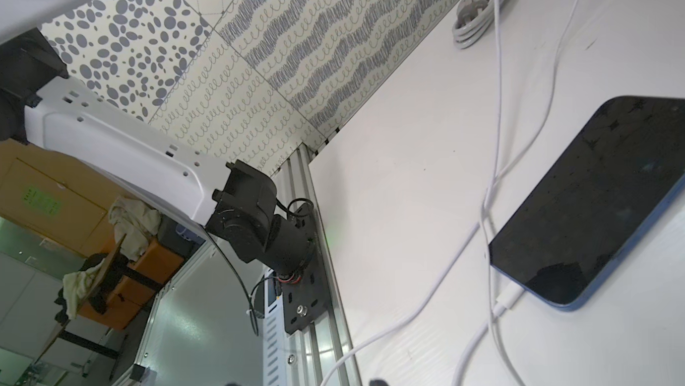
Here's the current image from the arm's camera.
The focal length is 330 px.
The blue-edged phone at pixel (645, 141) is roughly 7.5 cm across.
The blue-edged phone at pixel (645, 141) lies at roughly 21.8 cm from the camera.
